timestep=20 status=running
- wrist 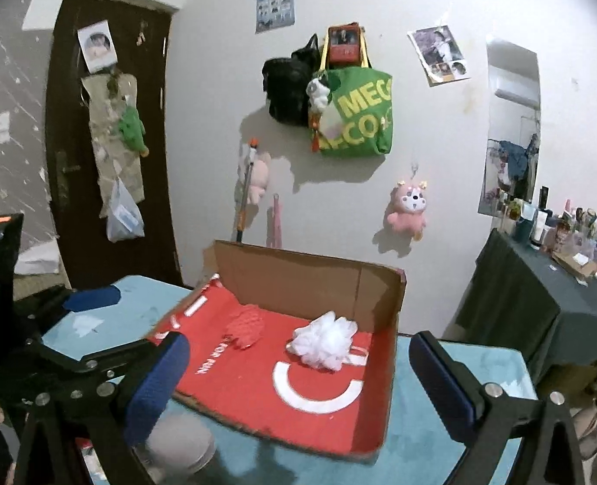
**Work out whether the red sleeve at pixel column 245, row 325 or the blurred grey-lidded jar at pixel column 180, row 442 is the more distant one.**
red sleeve

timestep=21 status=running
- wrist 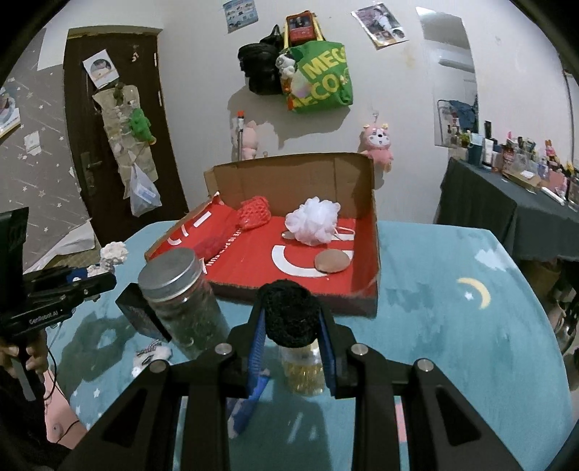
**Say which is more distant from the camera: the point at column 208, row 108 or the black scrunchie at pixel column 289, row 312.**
point at column 208, row 108

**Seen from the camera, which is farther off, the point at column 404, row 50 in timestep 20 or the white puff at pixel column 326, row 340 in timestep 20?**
point at column 404, row 50 in timestep 20

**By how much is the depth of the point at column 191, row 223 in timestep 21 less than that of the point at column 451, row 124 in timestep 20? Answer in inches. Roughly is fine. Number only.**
20

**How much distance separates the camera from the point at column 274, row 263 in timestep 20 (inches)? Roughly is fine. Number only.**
18

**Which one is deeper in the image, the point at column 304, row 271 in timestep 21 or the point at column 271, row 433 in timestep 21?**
point at column 304, row 271 in timestep 21

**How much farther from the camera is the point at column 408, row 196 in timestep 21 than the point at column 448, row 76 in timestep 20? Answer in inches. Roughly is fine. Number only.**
11

